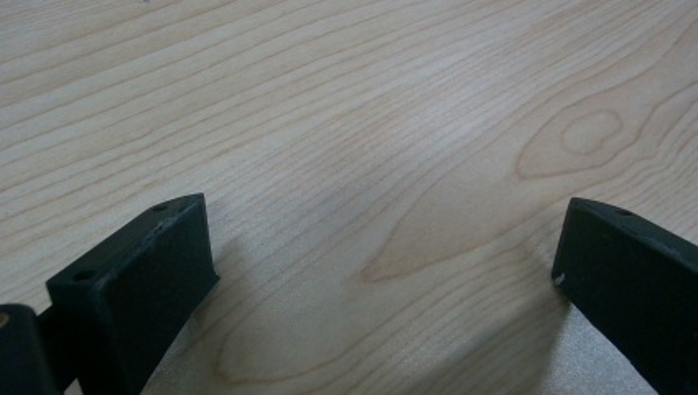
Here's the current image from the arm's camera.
Tell me how far into the scene the surface at <277, 135> sits, measured from the camera. (Unit: inches) About 4.6 inches
From the camera, how far is the surface at <302, 190>, in inches? About 4.2 inches
Which would the camera see as farther away: the surface at <191, 354> or the surface at <409, 92>? The surface at <409, 92>
how far is it the surface at <277, 135> to the surface at <478, 96>
(Unit: inches) About 2.8 inches
What's the depth of the surface at <478, 96> in this frame, in inches? About 4.9 inches
Estimate the real-world distance between the surface at <493, 86> and the surface at <302, 190>. (Unit: inches) About 3.0 inches
